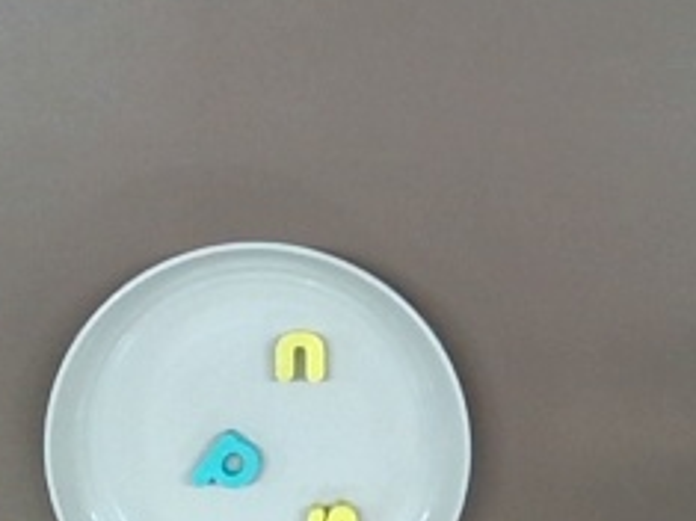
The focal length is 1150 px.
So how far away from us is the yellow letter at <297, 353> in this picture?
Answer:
0.545 m
